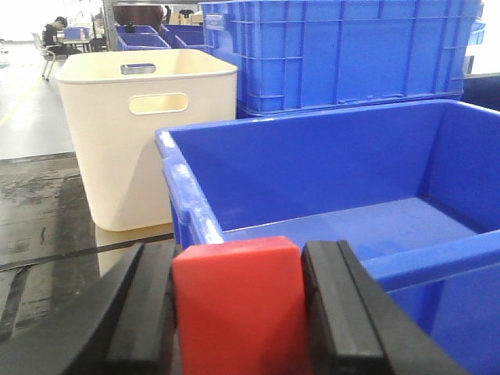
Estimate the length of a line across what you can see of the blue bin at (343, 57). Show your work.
True size ≈ 42.0 cm
Endpoints: (219, 57), (463, 57)
Apparent size = 463 − 219 = 244 px
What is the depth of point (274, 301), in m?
0.097
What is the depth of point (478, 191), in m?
0.569
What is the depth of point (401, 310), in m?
0.082
